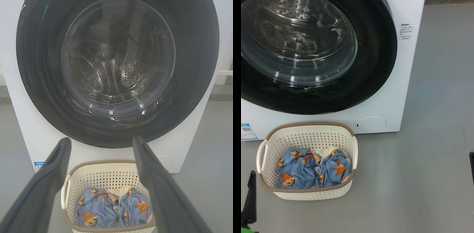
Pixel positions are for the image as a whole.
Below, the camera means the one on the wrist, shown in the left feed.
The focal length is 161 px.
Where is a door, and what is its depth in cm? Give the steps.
Location: (38, 81)
Opposite edges: (20, 73), (212, 73)
Size in pixels = 212 - 20 = 192 px
True size ≈ 47.3 cm
Depth = focal length × true size / size in pixels = 161 × 47.3 / 192 = 39.7 cm
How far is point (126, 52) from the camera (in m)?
0.450
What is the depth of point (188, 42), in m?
0.379
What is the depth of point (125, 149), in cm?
56.9
